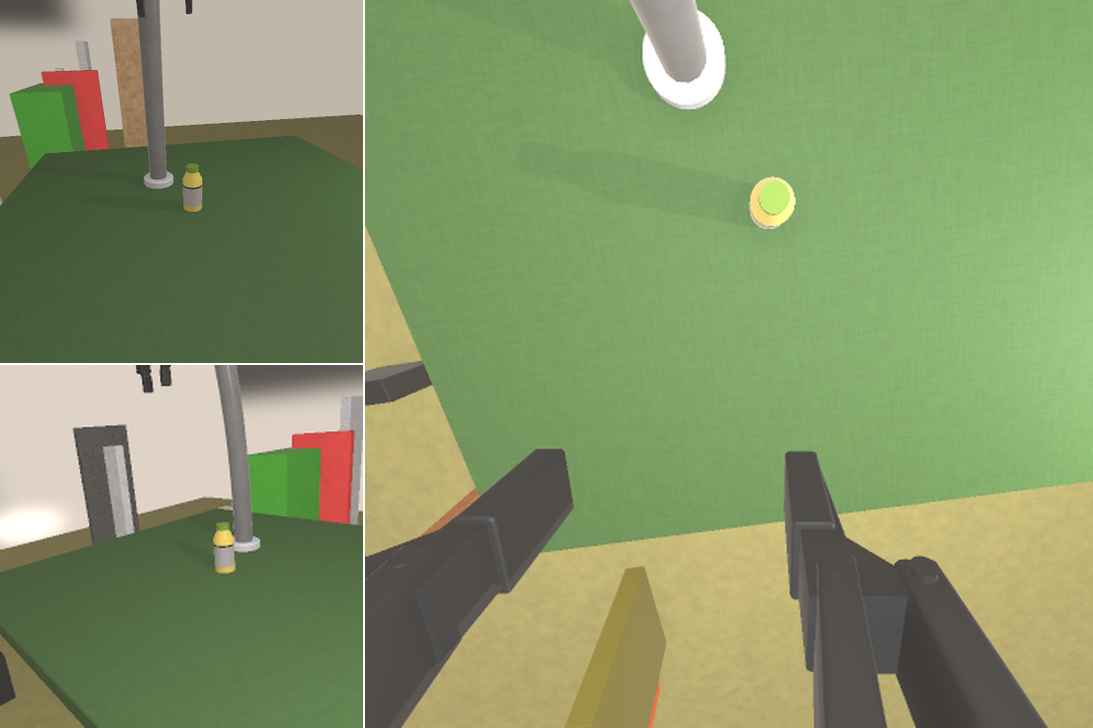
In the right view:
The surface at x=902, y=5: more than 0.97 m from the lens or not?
no

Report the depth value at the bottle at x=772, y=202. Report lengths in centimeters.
36.3 cm

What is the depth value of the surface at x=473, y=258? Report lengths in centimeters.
51.1 cm

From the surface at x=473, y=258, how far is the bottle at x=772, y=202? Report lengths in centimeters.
40.0 cm

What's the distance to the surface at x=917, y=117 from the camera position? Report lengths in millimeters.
431 mm

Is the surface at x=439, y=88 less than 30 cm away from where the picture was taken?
no

